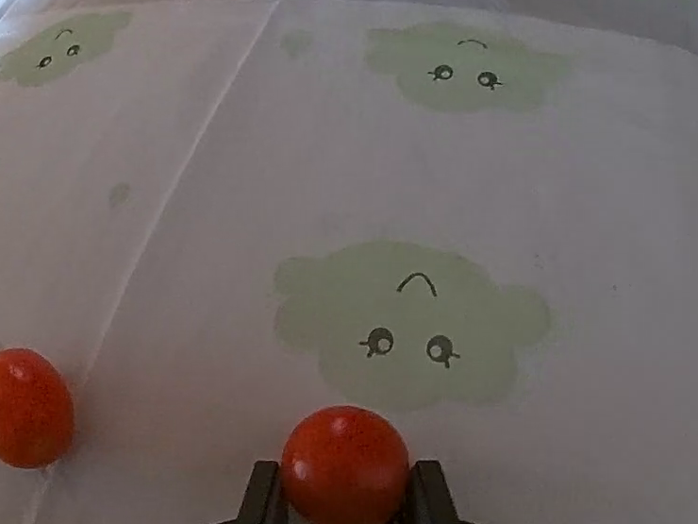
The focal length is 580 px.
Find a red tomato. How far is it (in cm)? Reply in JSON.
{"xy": [344, 467], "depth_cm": 10.6}
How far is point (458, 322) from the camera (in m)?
0.136
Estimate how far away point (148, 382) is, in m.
0.137
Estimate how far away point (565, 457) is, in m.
0.120
